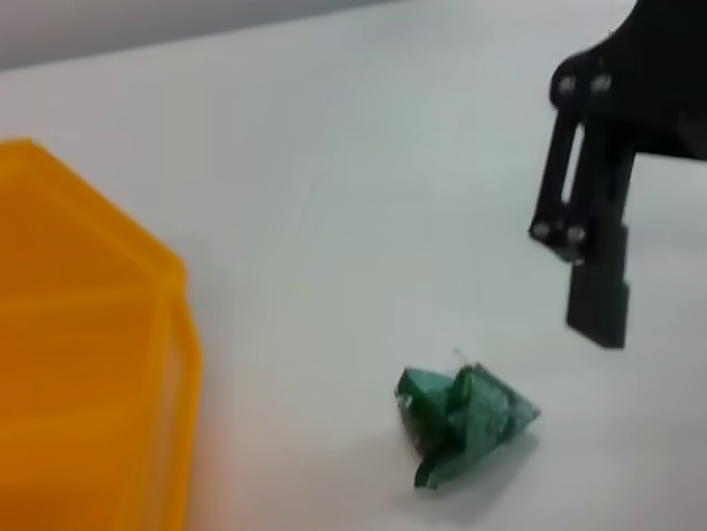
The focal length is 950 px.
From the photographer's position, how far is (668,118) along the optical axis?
23.0 centimetres

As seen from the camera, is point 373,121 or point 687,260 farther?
point 373,121

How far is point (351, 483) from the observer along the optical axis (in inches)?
13.00

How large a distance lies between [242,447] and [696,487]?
15.5cm

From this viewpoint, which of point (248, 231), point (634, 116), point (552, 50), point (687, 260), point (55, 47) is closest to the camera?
point (634, 116)

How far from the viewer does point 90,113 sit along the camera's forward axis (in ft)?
1.822

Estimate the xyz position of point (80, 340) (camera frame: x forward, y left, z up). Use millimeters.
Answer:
(343, 98, -27)

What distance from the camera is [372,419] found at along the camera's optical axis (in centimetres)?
35.0

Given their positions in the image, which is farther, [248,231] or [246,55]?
[246,55]

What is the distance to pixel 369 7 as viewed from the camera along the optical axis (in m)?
0.602

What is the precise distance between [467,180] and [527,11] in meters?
0.164

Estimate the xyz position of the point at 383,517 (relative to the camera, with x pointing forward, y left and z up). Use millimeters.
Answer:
(318, -10, -84)

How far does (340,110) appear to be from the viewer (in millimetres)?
514

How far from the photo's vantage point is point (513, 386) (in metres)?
0.352

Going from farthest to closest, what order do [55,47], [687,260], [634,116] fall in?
[55,47] > [687,260] > [634,116]

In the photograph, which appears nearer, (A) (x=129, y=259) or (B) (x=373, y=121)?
(A) (x=129, y=259)

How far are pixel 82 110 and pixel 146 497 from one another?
0.349 m

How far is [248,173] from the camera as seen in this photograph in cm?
48.3

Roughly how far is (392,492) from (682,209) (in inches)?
7.20

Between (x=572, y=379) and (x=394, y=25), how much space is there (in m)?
0.299

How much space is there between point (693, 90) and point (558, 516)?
5.82 inches

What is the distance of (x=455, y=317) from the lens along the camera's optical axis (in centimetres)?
38.3

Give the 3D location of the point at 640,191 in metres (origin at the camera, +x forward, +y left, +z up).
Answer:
(0.424, -0.125, 0.032)
